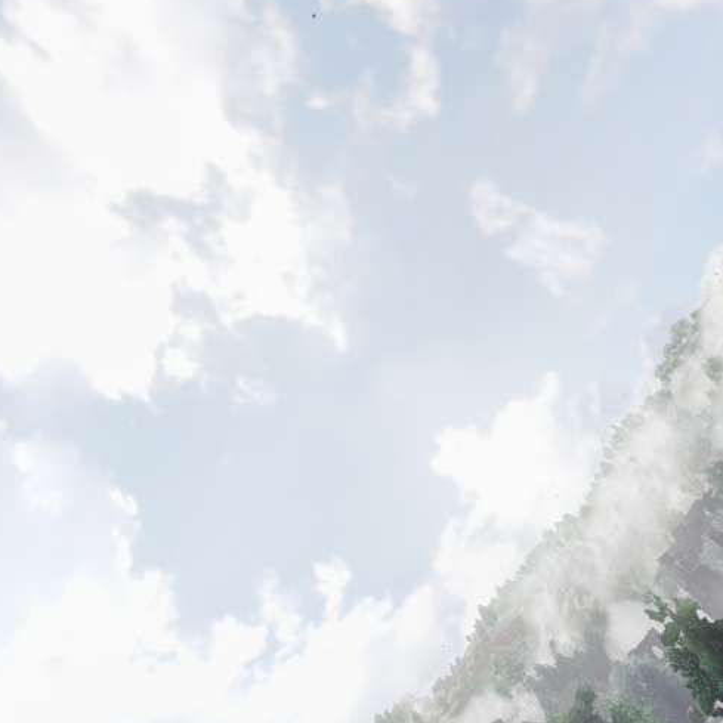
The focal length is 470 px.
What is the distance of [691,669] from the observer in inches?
885

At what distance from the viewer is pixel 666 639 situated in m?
23.3

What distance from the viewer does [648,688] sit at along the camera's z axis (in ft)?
186

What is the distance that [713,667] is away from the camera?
2184cm
